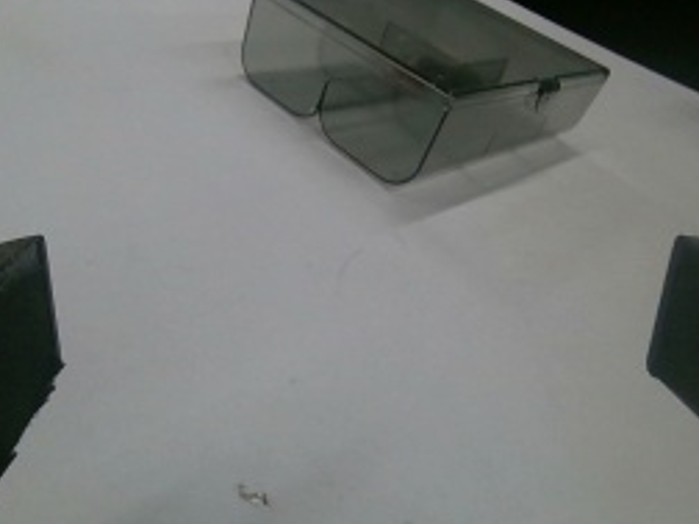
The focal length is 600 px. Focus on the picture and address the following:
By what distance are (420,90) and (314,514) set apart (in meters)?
0.170

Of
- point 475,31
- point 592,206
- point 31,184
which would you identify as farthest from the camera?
point 475,31

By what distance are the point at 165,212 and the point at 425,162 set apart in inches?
4.48

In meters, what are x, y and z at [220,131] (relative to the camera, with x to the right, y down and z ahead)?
(-0.058, -0.058, 0.263)

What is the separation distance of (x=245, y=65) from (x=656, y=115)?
37.2cm

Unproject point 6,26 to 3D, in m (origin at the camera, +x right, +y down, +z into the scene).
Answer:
(-0.166, -0.115, 0.273)

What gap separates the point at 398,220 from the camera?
25.6 cm

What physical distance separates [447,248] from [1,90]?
7.63 inches

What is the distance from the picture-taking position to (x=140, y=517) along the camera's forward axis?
4.97 inches

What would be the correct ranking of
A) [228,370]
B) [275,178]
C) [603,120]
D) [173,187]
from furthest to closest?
[603,120] → [275,178] → [173,187] → [228,370]

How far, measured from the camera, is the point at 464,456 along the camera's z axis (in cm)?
17.2

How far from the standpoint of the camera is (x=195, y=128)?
0.259 metres

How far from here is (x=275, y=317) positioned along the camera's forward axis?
0.187 meters

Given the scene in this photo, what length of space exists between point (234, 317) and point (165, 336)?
0.023 m

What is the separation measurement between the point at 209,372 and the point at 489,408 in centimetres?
8.7

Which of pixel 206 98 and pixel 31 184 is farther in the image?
pixel 206 98

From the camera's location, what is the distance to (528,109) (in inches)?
12.22

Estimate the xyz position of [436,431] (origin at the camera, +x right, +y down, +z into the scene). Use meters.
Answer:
(0.024, 0.048, 0.176)

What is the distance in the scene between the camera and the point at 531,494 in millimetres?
171

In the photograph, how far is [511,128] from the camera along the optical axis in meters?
0.312

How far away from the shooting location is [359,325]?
0.649ft

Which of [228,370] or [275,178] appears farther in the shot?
[275,178]

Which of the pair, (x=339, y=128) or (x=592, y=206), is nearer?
(x=339, y=128)
